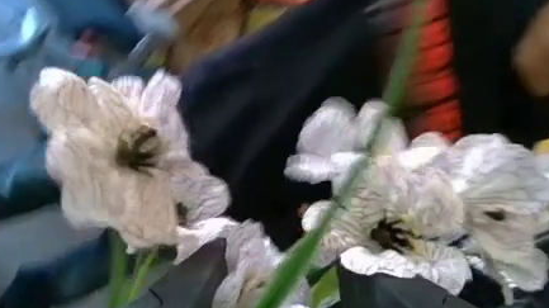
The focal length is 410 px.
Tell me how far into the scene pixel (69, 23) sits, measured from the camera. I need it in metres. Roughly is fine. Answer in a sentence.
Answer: The range from the camera to pixel (69, 23) is 1.31 metres.
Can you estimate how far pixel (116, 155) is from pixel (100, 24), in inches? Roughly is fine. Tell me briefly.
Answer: Straight-line distance, pixel (100, 24) to pixel (116, 155): 59 inches.
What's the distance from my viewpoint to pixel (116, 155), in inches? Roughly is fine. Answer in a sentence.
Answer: The distance between the lens and pixel (116, 155) is 4 inches.
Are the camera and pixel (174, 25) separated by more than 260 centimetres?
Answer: No
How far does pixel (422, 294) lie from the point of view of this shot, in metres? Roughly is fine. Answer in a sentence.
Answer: The camera is separated from pixel (422, 294) by 0.07 metres.
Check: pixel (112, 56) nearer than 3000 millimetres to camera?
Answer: Yes
